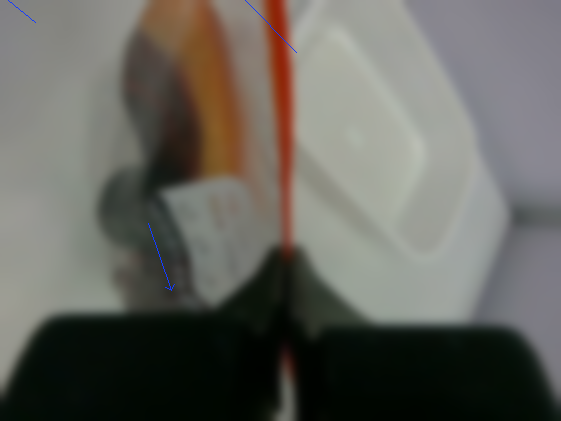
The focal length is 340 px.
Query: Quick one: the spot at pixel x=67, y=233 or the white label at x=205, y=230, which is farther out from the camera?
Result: the spot at pixel x=67, y=233
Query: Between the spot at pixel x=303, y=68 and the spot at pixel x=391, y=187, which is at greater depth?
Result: the spot at pixel x=391, y=187
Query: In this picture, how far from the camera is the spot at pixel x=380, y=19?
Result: approximately 428 millimeters
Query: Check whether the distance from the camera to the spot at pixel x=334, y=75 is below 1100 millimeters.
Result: yes
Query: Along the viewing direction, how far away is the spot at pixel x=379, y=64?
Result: approximately 483 millimeters
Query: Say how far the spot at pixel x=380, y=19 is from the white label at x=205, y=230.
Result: approximately 390 millimeters
